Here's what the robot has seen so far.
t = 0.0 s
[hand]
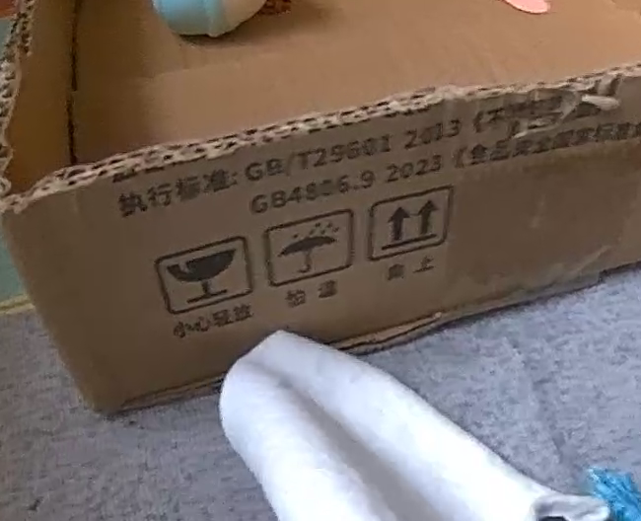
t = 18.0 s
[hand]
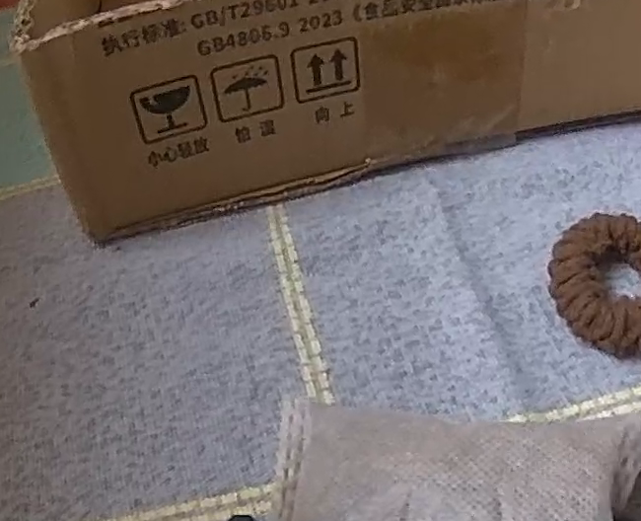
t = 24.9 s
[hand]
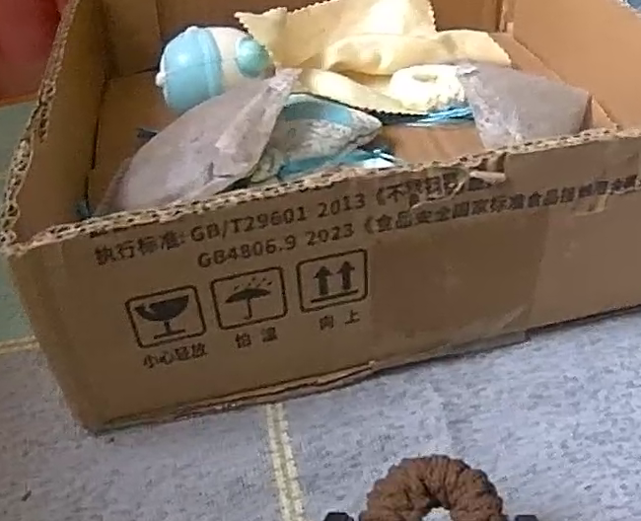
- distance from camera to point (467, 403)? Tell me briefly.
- 8.9 inches.
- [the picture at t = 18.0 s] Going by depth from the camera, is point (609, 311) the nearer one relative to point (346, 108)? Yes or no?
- yes
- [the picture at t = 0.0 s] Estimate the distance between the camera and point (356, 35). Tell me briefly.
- Maybe 11.5 inches.
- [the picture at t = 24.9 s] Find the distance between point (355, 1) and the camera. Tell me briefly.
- Around 14.7 inches.
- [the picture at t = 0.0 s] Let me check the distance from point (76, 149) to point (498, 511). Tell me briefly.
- The distance is about 6.9 inches.
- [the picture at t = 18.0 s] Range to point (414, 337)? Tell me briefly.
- 7.8 inches or so.
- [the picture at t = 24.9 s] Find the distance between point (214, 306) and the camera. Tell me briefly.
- It's 8.0 inches away.
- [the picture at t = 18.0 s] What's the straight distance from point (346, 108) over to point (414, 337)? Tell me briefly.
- It's about 3.1 inches.
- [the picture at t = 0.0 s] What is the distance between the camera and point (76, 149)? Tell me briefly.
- It's 9.3 inches away.
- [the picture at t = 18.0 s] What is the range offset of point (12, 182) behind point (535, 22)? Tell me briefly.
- Something like 2.0 inches.
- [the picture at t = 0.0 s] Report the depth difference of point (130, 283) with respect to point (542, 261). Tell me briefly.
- Close to -1.7 inches.
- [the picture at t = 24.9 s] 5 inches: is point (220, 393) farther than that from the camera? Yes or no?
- yes
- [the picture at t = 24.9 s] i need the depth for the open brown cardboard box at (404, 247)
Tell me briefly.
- The depth is 8.2 inches.
